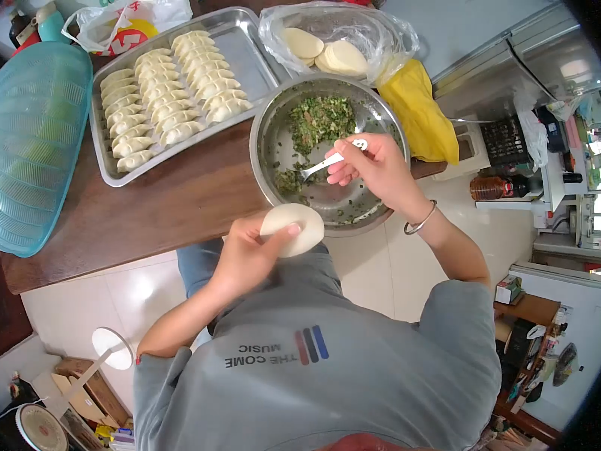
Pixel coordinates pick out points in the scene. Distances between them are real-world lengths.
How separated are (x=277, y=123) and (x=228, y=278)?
8.91 inches

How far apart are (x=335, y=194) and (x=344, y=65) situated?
0.233m

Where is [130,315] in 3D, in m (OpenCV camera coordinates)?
(-0.942, 0.526, 0.968)

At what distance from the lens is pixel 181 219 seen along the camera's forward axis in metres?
0.313

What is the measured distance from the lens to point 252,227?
0.837ft

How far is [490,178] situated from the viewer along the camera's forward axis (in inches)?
43.54

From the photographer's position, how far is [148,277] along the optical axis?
1.016 m

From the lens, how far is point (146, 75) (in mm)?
261

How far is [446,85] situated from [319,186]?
378mm

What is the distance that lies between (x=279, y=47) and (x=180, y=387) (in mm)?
473

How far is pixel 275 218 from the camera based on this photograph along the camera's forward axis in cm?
25.7

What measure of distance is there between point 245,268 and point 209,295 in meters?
0.063

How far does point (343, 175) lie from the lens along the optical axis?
0.938 ft

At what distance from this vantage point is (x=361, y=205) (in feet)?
1.209

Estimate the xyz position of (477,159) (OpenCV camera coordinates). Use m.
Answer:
(0.889, -0.313, 0.864)

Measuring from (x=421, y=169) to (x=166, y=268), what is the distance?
1.220m

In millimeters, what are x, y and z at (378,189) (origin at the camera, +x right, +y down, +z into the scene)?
(92, -40, 256)

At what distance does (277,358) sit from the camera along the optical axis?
8.45 inches

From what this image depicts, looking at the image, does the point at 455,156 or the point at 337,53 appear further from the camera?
the point at 455,156
